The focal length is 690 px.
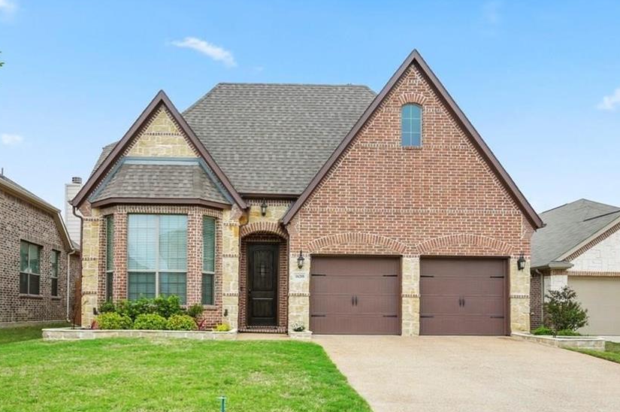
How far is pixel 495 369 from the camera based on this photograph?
12.5 metres

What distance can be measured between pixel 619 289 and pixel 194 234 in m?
14.8

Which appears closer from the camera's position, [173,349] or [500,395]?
[500,395]

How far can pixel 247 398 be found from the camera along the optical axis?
8865 mm

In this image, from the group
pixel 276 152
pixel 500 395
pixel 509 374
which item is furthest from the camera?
pixel 276 152

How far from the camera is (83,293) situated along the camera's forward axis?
17219 mm

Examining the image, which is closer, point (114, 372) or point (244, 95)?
point (114, 372)

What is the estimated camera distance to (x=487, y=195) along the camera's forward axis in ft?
60.0

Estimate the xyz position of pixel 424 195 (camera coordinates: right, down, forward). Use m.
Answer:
(2.98, -0.29, 18.17)

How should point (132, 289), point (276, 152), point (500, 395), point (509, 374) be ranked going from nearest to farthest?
point (500, 395) < point (509, 374) < point (132, 289) < point (276, 152)

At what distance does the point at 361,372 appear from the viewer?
458 inches

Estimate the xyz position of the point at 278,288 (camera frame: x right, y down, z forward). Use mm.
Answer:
(-880, 2287, 19181)

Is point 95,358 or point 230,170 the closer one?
point 95,358

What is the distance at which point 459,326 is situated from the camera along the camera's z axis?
18323 millimetres

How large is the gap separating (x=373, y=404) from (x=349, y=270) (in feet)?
29.6

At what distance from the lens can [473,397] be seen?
9.97m

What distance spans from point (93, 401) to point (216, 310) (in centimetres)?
865

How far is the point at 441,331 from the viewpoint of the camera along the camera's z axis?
59.8 ft

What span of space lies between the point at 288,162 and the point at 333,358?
7721mm

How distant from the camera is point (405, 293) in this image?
1788 cm

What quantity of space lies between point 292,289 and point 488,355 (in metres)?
5.41

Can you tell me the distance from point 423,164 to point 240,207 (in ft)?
16.2

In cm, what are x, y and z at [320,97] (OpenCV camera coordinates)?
(33, -348, 2218)
